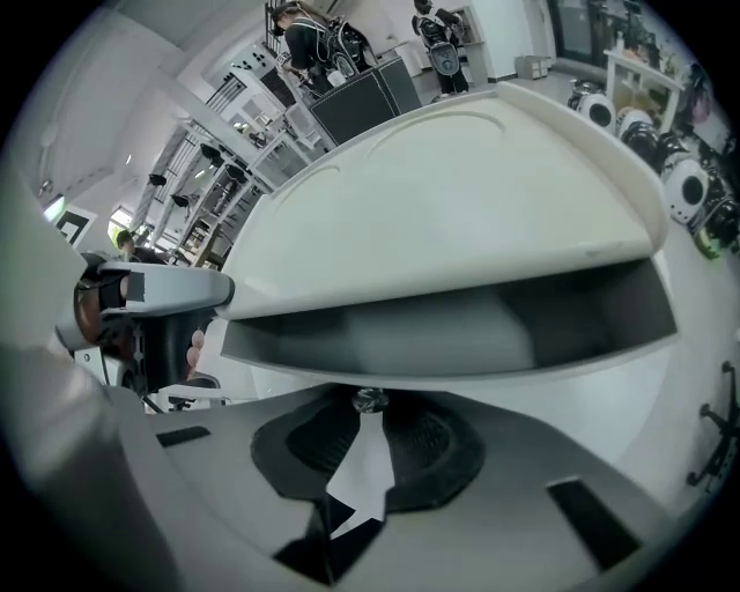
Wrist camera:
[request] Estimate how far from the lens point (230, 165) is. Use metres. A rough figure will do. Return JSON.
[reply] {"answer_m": 1.5}
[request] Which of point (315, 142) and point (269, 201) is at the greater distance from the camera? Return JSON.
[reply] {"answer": "point (315, 142)"}
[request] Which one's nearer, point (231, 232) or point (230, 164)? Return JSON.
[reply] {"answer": "point (230, 164)"}
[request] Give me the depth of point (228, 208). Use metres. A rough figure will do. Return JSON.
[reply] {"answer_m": 1.8}
